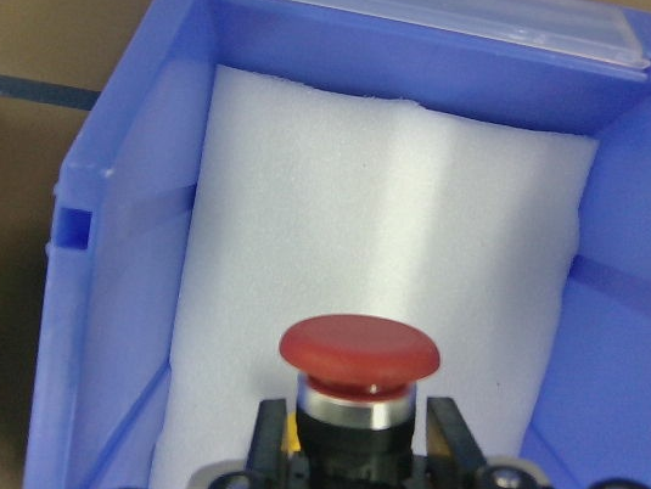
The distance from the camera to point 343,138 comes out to 24.9 cm.
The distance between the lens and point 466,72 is 22.7 cm.
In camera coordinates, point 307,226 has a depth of 25.5 cm.
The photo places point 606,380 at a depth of 22.7 cm.
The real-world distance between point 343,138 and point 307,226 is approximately 4.3 cm.
